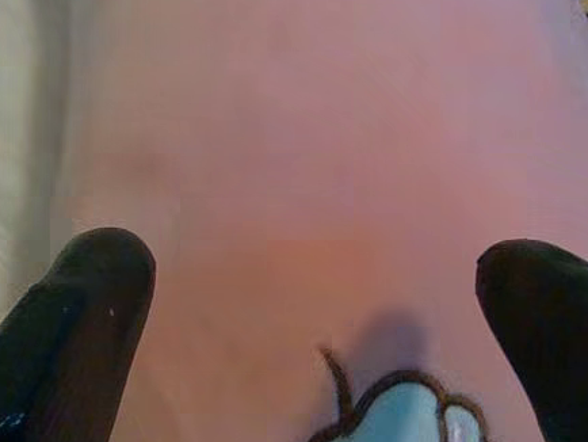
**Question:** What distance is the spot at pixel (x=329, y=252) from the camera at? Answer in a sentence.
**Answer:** The depth at the spot at pixel (x=329, y=252) is 126 mm.

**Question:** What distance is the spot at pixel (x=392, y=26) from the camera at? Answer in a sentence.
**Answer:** The depth at the spot at pixel (x=392, y=26) is 163 mm.

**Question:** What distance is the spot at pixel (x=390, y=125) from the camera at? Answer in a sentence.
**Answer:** The depth at the spot at pixel (x=390, y=125) is 149 mm.

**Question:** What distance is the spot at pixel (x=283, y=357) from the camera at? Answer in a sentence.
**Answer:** The depth at the spot at pixel (x=283, y=357) is 118 mm.

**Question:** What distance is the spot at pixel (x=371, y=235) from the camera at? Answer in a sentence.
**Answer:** The depth at the spot at pixel (x=371, y=235) is 140 mm.

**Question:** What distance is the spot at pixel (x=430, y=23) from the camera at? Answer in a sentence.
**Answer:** The depth at the spot at pixel (x=430, y=23) is 167 mm.

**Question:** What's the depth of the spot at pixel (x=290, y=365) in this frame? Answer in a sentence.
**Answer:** The z-distance from the camera to the spot at pixel (x=290, y=365) is 120 mm.

